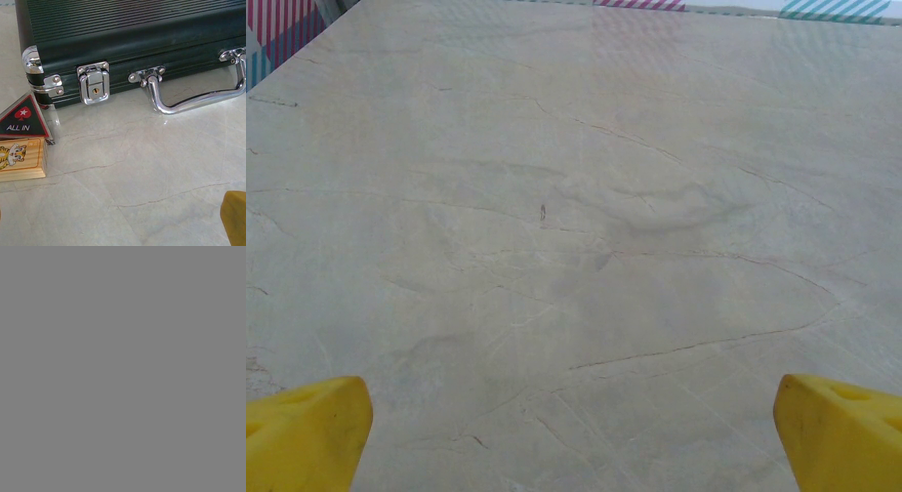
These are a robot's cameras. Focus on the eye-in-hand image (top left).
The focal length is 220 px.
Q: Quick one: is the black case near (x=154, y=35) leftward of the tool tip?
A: no
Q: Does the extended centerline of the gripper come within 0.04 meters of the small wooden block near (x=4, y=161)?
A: no
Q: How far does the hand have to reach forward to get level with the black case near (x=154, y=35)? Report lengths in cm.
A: about 12.7 centimeters
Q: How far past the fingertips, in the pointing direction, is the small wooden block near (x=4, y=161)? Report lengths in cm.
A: about 6.7 centimeters
